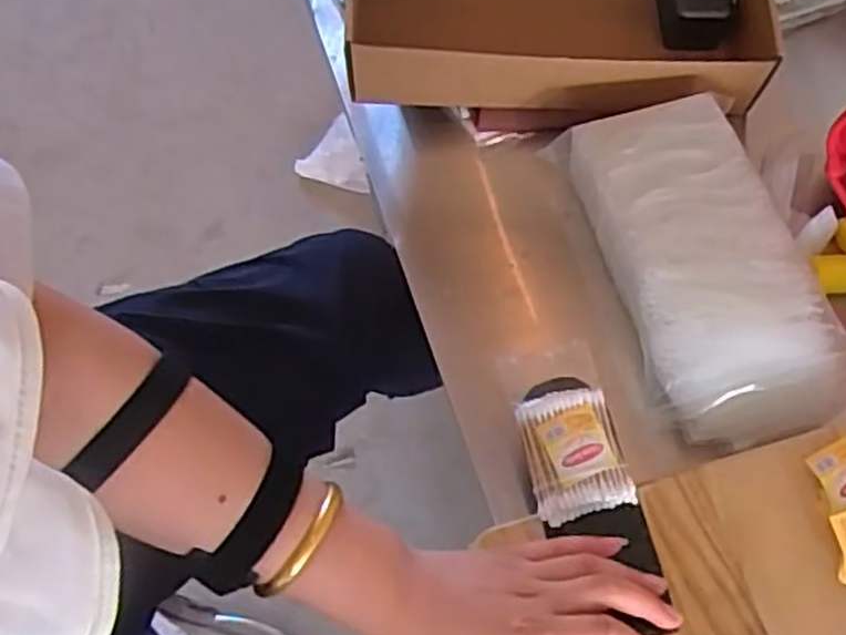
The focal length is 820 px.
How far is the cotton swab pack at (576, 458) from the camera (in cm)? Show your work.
Edges: (554, 391), (590, 513)
Actual size ~ 8.1 cm
Size in the image = sqrt((590 - 554)**2 + (513 - 391)**2) = 127 px
Depth = focal length * actual size / size in the image = 820 * 8.1 / 127 = 52.3 cm
